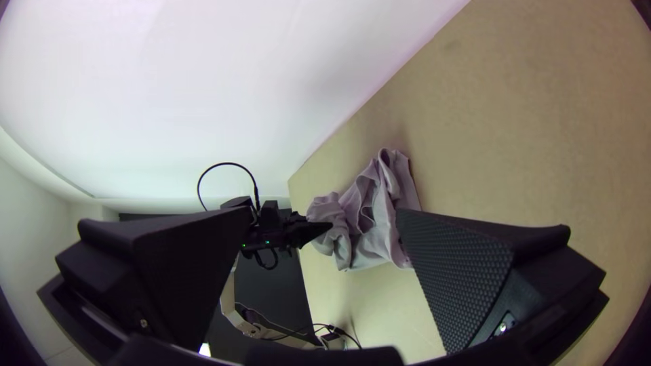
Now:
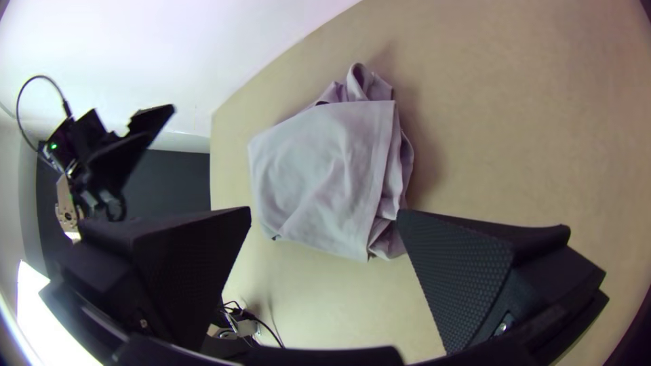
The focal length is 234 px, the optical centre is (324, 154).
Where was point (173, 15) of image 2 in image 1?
[244, 123]
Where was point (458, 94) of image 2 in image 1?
[446, 158]
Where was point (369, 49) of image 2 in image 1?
[390, 130]
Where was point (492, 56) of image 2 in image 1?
[463, 126]
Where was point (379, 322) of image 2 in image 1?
[425, 317]
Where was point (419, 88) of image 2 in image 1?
[423, 157]
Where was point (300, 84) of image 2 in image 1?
[352, 158]
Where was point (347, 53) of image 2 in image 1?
[377, 134]
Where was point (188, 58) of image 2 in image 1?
[262, 147]
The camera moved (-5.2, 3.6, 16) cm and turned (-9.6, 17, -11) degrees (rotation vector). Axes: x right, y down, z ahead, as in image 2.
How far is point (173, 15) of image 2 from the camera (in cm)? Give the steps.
Same point in image 1: (244, 123)
Lens distortion: too large to triangulate
Depth ≈ 29.9 cm
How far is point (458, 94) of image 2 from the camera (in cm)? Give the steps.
Same point in image 1: (446, 158)
Lens distortion: too large to triangulate
Depth ≈ 20.6 cm
